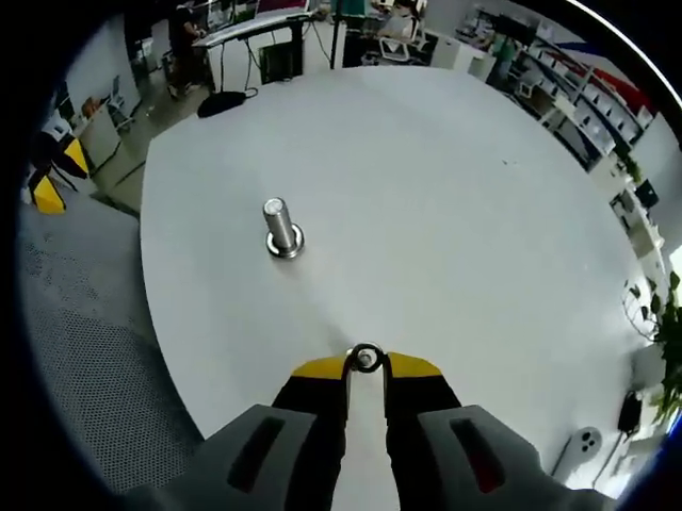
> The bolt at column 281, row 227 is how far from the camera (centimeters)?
17.0 cm
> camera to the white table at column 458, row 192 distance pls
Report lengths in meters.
0.276 m
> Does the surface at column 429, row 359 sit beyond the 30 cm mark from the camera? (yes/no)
no
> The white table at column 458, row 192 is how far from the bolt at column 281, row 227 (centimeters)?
23.2 cm
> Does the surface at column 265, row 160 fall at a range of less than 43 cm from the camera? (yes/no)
yes
